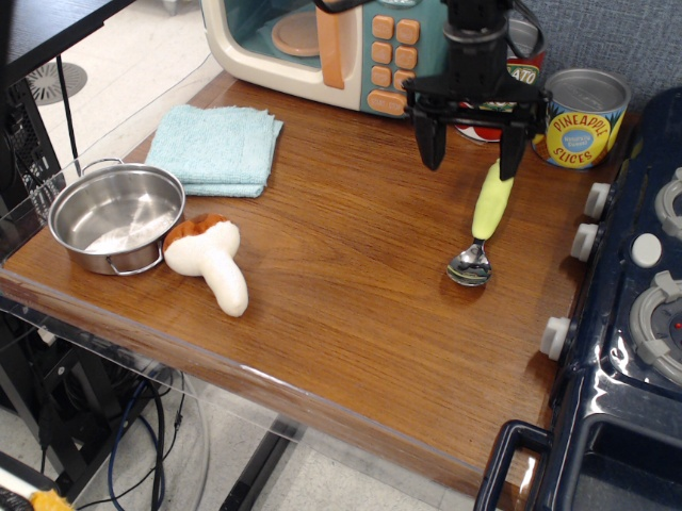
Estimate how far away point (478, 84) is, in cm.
42.3
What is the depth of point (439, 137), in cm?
48.0
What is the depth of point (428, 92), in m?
0.446
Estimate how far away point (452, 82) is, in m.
0.430
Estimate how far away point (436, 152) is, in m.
0.480
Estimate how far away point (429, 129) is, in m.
0.461
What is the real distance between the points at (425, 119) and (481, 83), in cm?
4.9
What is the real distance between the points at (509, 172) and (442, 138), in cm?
5.9
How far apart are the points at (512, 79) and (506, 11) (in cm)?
5.8
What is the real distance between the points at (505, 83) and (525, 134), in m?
0.038
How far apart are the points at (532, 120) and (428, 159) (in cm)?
8.1
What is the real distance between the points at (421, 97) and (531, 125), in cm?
7.9
